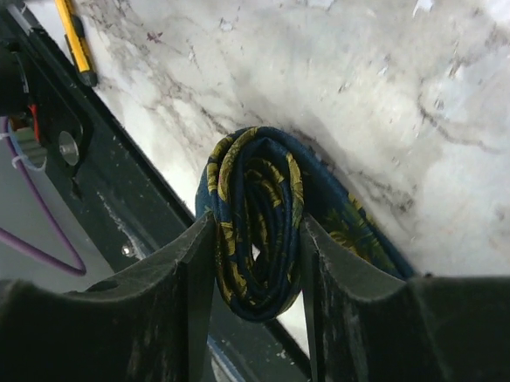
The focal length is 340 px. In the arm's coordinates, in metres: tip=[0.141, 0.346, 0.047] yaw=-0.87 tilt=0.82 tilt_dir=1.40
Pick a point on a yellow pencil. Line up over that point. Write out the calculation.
Yellow pencil: pixel (72, 24)
Spot straight below the gripper: (261, 219)
Gap right in the picture ≈ -0.179 m
Gap up in the picture ≈ 0.100 m
Picture right, in the arm's axes = (cos(yaw), sin(yaw)) = (cos(-0.87), sin(-0.87)) = (0.645, -0.764)
Picture up, in the arm's axes = (-sin(yaw), cos(yaw)) = (0.764, 0.645)
Move = gap right × picture right + gap up × picture up = -0.179 × (0.645, -0.764) + 0.100 × (0.764, 0.645) = (-0.039, 0.201) m
Goal = tip + move = (0.141, 0.346) + (-0.039, 0.201) = (0.102, 0.547) m
Distance to move = √((-0.039)² + 0.201²) = 0.205 m
Lined up to begin with (within 0.02 m)? 0.205 ≥ 0.02, so no
